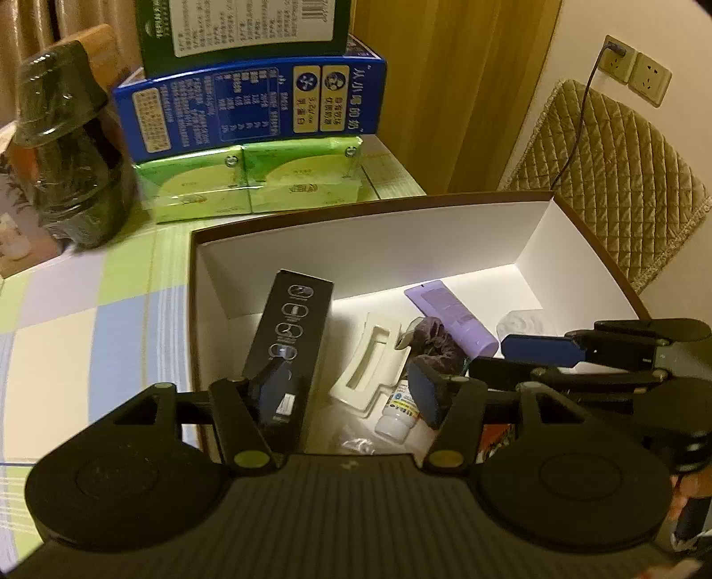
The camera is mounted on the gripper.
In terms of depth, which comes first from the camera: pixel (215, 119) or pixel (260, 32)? pixel (260, 32)
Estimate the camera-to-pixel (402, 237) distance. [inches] 11
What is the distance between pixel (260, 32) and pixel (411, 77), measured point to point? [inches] 15
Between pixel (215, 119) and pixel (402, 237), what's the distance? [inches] 9
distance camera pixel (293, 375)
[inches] 8
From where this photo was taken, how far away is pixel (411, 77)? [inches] 20
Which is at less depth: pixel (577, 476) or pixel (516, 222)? pixel (577, 476)
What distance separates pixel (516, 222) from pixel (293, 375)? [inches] 10
